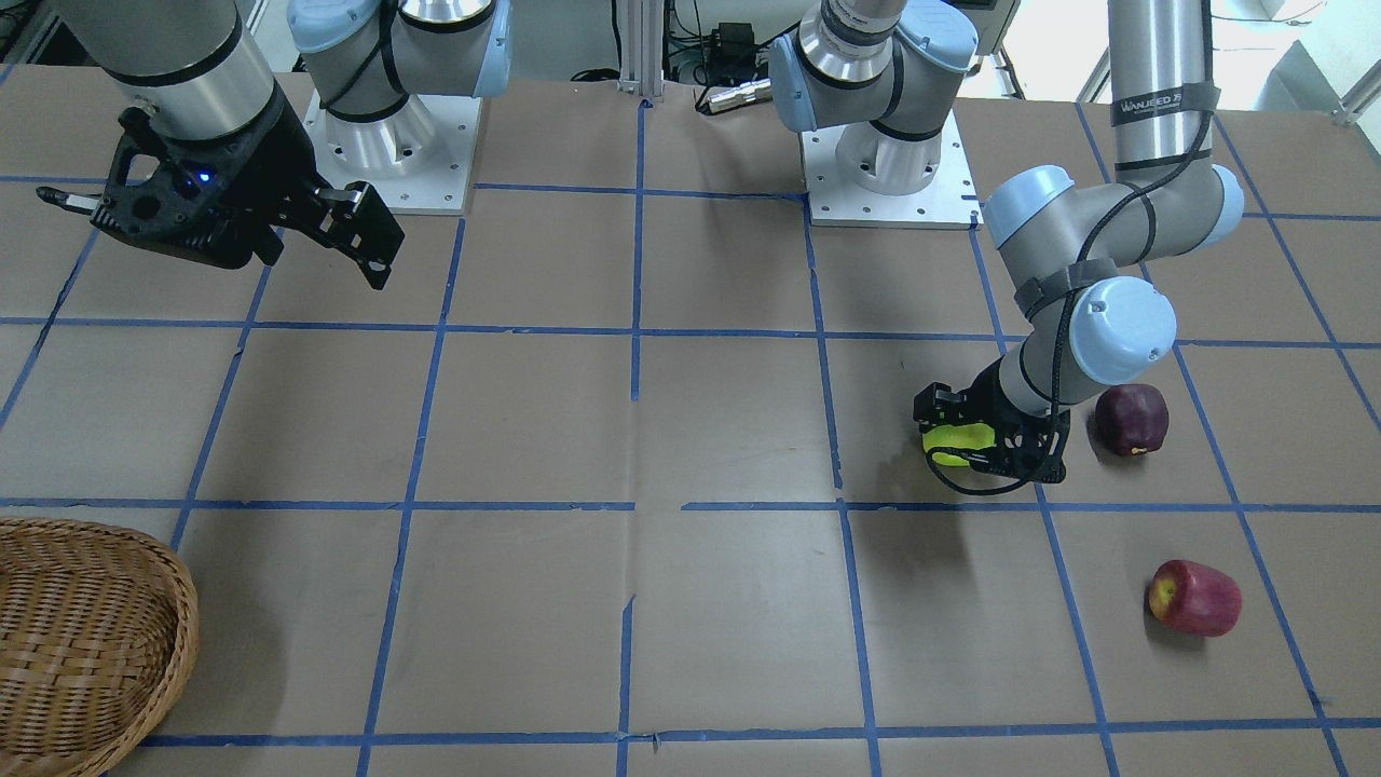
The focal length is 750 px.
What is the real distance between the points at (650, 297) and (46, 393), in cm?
72.4
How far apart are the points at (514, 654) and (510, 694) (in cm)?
3.9
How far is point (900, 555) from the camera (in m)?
0.837
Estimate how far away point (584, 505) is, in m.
0.849
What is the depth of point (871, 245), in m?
1.060
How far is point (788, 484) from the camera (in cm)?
87.3
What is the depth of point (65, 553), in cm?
75.1
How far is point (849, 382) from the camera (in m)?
0.945
